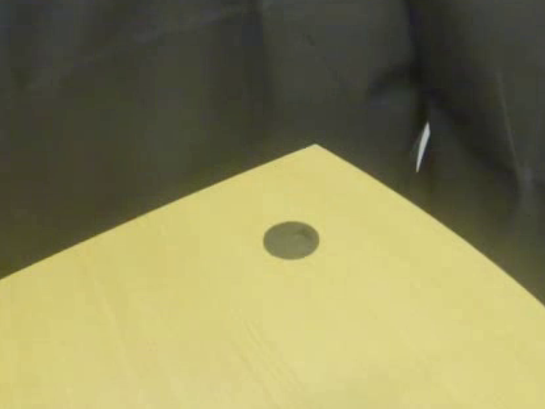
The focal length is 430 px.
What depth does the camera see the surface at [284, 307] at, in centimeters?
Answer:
34 cm
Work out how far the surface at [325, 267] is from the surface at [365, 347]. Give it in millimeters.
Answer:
100 mm
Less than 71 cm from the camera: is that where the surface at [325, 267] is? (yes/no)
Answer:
Yes
